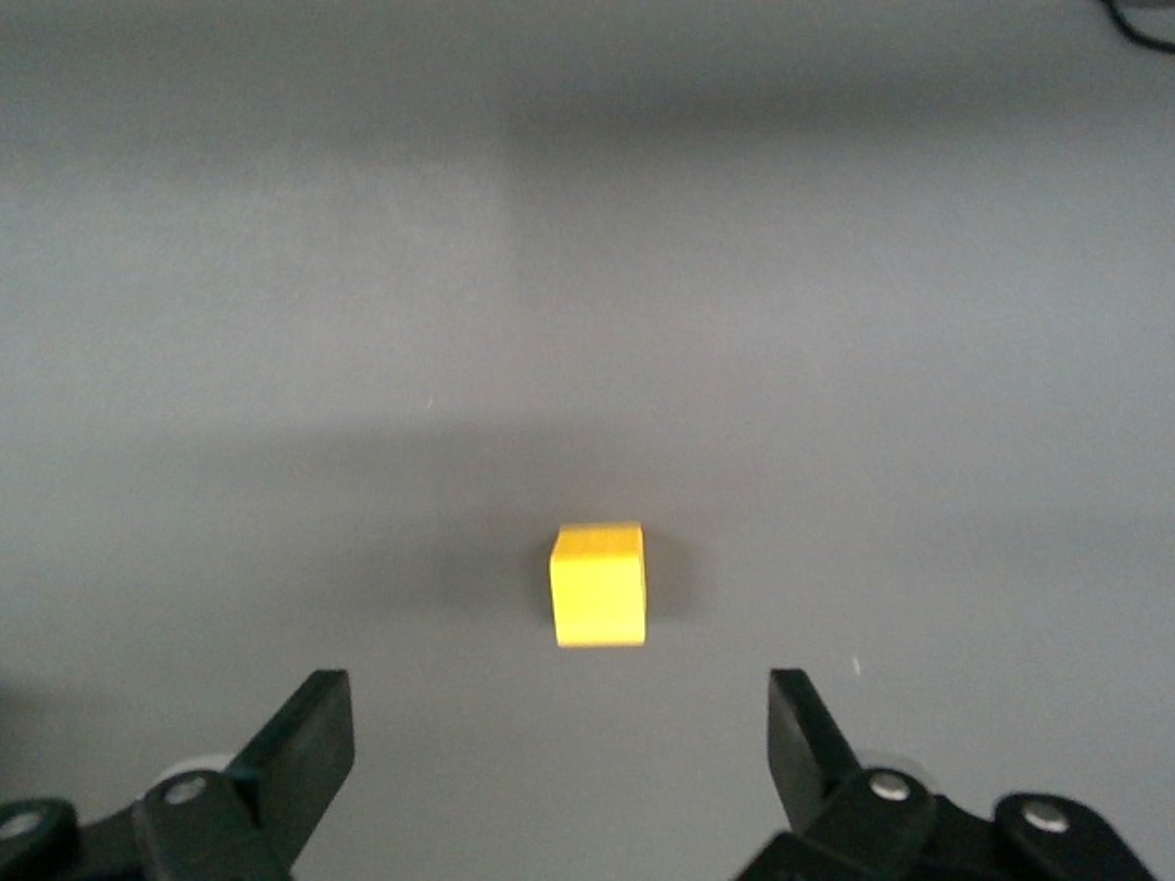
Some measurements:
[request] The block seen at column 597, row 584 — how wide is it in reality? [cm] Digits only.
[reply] 5.3
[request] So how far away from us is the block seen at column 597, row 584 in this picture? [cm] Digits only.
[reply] 38.6
